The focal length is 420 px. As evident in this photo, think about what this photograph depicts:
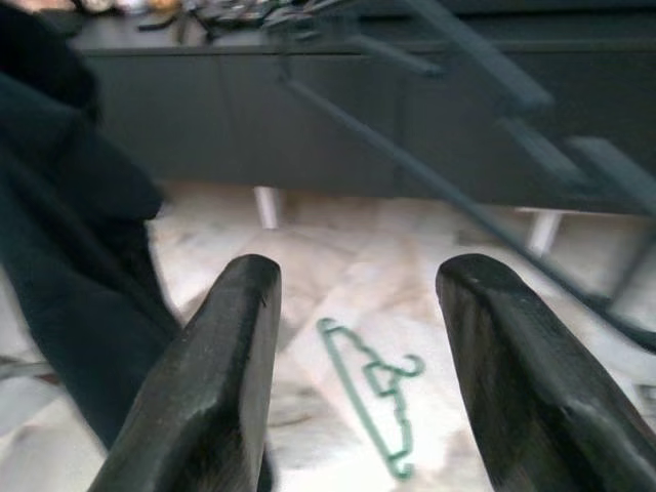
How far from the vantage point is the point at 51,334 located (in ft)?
0.710

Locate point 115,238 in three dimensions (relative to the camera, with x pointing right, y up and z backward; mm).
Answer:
(-170, 6, -325)

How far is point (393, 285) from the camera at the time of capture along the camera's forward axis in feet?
3.361

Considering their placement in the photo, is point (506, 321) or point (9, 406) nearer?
point (506, 321)

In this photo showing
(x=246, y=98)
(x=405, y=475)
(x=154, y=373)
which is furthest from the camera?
(x=246, y=98)

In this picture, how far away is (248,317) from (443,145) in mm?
823

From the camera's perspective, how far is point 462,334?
88 millimetres

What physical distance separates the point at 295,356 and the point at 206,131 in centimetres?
54.2

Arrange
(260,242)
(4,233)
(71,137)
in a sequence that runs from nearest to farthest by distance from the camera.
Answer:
(4,233) < (71,137) < (260,242)

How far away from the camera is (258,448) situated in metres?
0.073

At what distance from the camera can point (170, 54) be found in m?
0.850

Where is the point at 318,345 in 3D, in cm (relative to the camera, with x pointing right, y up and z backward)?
(-3.1, -22.0, -91.7)

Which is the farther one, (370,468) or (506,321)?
(370,468)

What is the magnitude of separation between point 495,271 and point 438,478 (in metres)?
0.749

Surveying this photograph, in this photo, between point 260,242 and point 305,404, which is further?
point 260,242

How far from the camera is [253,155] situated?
0.958m

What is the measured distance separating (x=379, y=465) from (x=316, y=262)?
1.714ft

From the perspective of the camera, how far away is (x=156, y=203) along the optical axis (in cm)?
35.5

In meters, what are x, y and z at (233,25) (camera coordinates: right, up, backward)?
(-0.218, 0.485, -0.912)

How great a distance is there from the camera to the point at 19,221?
217mm

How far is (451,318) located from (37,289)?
0.211 metres

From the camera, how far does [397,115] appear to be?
81.3 cm

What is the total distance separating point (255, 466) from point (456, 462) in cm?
76.8
